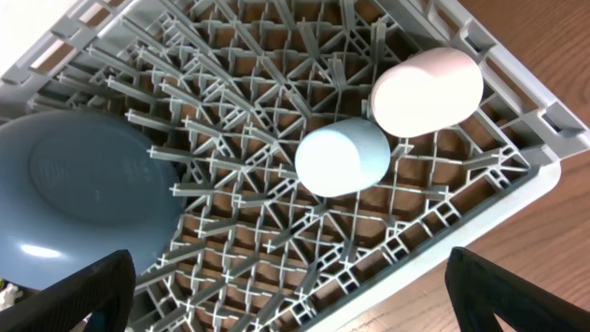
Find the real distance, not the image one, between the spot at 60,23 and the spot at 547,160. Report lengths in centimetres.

56.0 cm

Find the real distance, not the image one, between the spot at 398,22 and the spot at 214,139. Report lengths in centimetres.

26.6 cm

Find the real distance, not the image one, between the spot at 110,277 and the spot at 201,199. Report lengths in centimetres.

32.8 cm

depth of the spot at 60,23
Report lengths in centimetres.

36.8 cm

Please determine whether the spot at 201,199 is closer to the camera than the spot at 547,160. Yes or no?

No

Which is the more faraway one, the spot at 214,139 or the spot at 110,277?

The spot at 214,139

